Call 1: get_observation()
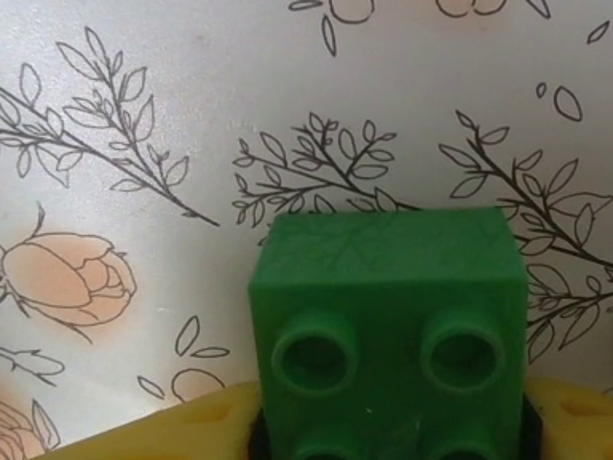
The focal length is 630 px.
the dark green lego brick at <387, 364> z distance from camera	8cm.
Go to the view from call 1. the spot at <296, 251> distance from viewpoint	8cm.
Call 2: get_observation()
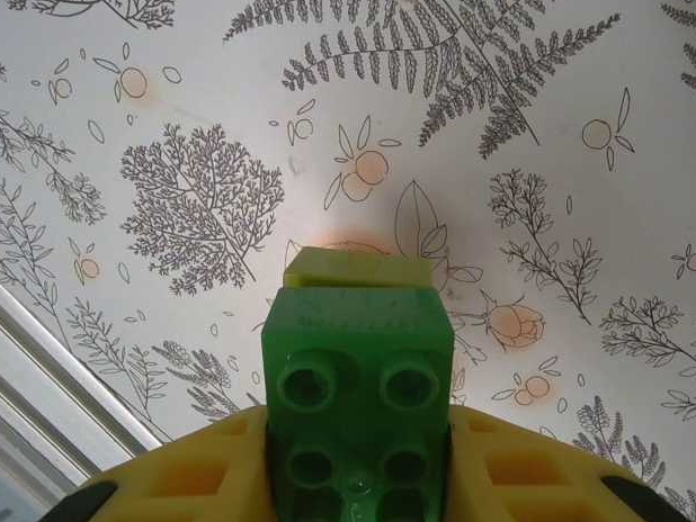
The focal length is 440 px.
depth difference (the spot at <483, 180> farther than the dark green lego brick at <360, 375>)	6cm.
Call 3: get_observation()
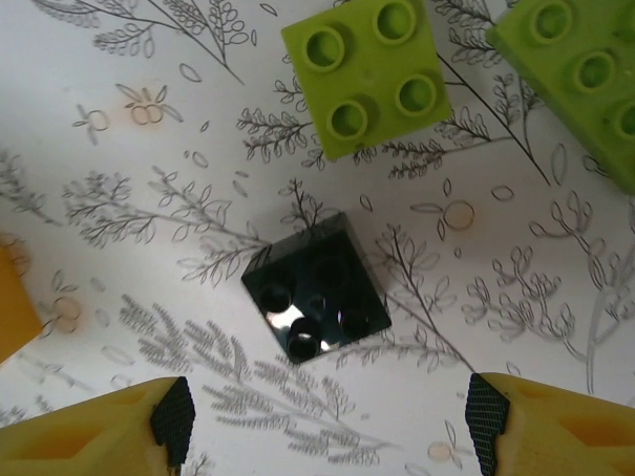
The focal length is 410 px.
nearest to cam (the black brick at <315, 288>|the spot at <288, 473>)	The black brick at <315, 288>.
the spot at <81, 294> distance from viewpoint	14cm.
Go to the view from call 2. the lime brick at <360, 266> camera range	11cm.
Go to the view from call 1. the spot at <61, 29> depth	8cm.
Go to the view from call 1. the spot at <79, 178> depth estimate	9cm.
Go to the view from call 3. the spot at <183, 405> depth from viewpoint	9cm.
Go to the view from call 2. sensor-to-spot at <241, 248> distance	16cm.
